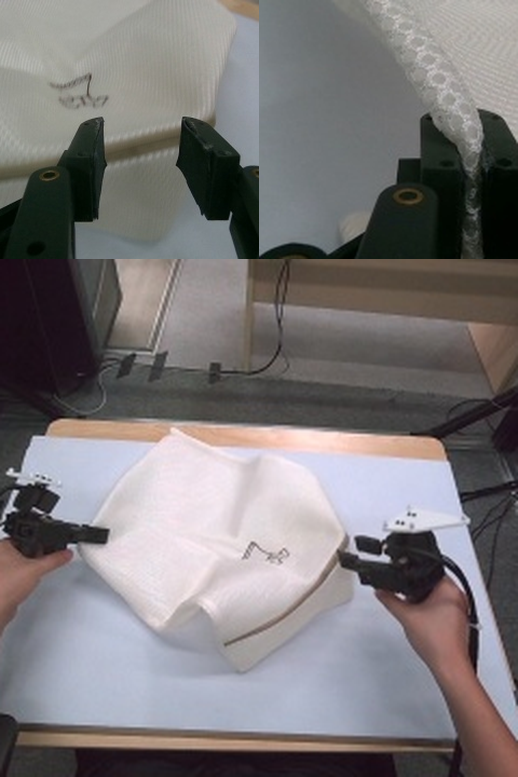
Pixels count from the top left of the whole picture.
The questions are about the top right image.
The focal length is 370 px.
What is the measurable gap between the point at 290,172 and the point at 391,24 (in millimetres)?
88

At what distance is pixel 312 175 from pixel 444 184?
97 mm

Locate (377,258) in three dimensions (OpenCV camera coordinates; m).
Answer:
(-0.002, 0.021, 0.061)

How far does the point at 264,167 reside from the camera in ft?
0.537

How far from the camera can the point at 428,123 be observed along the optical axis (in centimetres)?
11.2

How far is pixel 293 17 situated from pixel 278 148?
0.231 feet

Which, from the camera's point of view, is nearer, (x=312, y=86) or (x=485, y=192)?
(x=485, y=192)

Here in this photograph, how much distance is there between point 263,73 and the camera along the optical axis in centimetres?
17.9

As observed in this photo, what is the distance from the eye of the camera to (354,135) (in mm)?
181

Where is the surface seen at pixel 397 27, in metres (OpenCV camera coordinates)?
(0.003, -0.030, 0.107)

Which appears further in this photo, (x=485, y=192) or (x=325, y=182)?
(x=325, y=182)

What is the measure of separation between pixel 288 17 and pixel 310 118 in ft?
0.183

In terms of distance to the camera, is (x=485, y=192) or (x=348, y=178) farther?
(x=348, y=178)

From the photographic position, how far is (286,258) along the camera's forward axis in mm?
65

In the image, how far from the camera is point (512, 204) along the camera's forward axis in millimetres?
84

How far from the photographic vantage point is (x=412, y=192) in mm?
78

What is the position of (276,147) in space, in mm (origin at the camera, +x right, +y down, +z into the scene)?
(-49, 8, 168)

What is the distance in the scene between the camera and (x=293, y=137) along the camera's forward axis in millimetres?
172

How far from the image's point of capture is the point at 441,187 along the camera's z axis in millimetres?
84

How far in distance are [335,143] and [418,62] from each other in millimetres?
85

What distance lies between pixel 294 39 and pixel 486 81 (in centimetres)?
10.2
